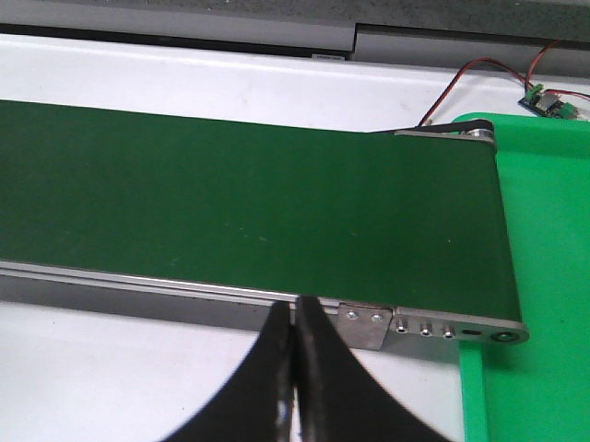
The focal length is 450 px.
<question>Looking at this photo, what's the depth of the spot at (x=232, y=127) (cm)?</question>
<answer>37 cm.</answer>
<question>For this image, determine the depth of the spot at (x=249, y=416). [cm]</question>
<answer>Looks like 7 cm.</answer>
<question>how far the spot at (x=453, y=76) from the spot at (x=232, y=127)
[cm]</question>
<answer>I get 28 cm.</answer>
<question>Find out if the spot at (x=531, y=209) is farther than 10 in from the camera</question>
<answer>yes</answer>
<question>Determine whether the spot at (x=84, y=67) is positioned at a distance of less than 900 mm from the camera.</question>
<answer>yes</answer>
